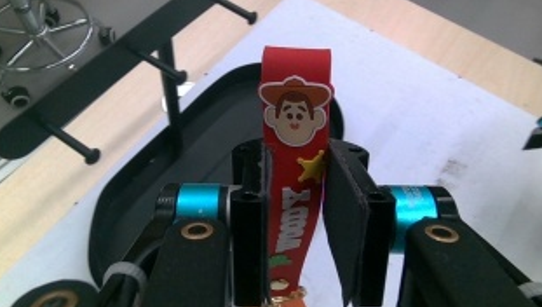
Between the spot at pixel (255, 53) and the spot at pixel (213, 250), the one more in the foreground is the spot at pixel (213, 250).
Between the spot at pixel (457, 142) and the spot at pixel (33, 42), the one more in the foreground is the spot at pixel (457, 142).
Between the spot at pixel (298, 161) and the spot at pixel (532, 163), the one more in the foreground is the spot at pixel (298, 161).
